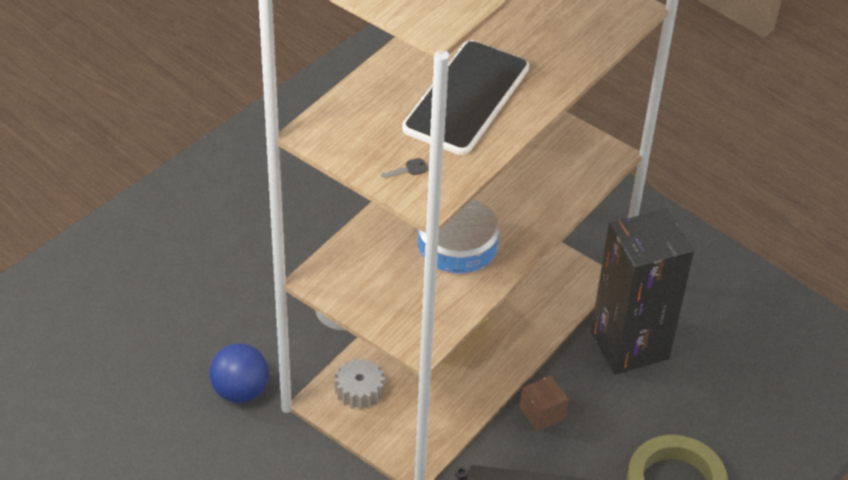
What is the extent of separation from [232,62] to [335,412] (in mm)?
1876

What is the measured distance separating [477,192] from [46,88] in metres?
2.218

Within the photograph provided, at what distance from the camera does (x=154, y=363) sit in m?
1.924

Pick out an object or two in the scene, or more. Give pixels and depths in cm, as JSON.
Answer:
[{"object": "gear", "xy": [359, 383], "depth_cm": 187.6}, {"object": "box", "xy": [641, 290], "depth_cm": 182.6}]

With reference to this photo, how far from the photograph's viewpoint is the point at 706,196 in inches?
134.09

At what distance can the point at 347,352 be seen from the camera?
193.5 cm

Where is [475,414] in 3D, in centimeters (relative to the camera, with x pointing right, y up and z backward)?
(5.8, -19.7, -188.1)

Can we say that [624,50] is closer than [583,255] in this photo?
Yes

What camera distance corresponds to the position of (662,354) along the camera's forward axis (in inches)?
76.26

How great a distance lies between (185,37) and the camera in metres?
3.682

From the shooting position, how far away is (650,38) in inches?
146.75

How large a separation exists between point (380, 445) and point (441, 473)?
0.246ft

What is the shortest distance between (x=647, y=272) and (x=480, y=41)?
0.329m

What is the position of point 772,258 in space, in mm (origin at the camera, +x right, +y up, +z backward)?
(689, -37, -3298)

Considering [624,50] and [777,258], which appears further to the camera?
[777,258]

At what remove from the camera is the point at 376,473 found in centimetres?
183.2

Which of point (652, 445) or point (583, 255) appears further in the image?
point (583, 255)

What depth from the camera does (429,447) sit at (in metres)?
1.849
